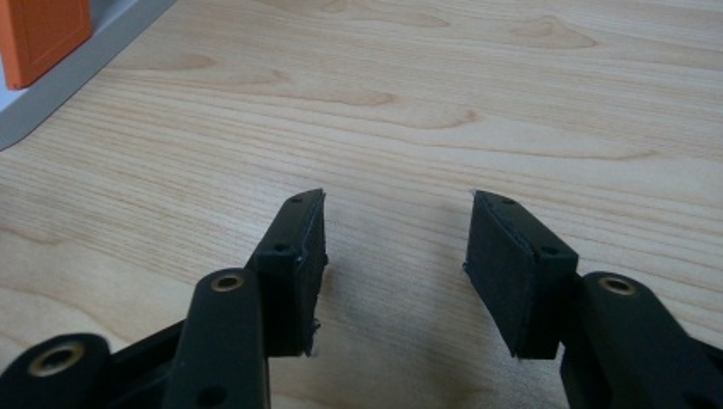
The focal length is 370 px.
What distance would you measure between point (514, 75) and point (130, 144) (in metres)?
0.157

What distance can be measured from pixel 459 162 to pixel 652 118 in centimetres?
8.0

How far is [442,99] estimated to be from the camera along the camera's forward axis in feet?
0.490

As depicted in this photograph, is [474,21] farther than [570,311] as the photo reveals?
Yes

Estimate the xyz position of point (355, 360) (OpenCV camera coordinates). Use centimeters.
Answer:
(-0.1, 4.1, 9.8)

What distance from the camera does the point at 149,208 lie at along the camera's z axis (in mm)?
125

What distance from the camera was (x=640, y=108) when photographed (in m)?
0.145

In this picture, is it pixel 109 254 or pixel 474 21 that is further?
pixel 474 21

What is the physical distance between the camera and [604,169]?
129 mm

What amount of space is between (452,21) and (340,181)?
10.7 centimetres

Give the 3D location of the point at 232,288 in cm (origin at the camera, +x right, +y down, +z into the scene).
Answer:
(-2.3, 1.5, 6.7)

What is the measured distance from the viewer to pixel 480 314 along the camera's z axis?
4.09 inches

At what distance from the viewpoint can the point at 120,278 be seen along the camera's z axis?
0.112 meters

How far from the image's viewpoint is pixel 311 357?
0.099 m

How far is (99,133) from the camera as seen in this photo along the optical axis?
0.471 feet

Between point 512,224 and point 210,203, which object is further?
point 210,203

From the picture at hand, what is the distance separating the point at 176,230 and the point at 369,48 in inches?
4.45

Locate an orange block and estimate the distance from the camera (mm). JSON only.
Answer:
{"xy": [40, 34], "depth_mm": 137}
